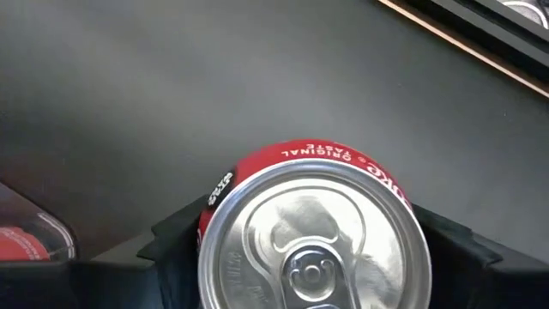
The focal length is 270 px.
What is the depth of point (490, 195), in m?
0.169
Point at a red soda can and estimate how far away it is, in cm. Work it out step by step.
Position in the image: (313, 232)
Opposite edges: (208, 224), (419, 224)
Size in pixels = 419 - 208 = 211 px
Real size ≈ 4.3 cm
Depth = focal length · real size / size in pixels = 270 · 4.3 / 211 = 5.5 cm
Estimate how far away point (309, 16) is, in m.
0.178
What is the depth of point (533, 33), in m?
0.155
